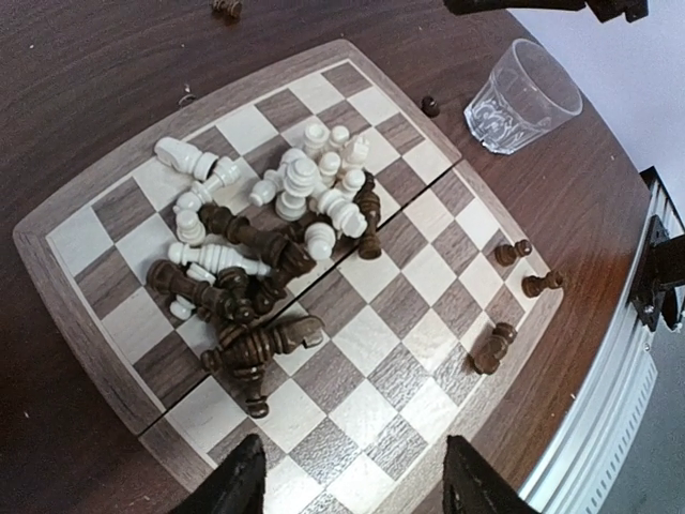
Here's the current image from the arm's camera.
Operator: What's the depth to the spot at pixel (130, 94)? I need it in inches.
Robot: Around 8.5 inches.
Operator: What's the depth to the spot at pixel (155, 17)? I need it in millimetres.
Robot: About 239 millimetres from the camera.
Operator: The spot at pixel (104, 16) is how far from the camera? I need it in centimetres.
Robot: The camera is 22.3 centimetres from the spot at pixel (104, 16).
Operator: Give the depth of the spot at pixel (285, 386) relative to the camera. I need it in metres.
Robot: Maybe 0.181 metres.
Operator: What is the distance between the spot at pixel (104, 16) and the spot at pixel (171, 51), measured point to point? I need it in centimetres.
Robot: About 9.8 centimetres, straight-line.
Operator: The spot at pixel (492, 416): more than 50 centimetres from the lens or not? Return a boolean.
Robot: False
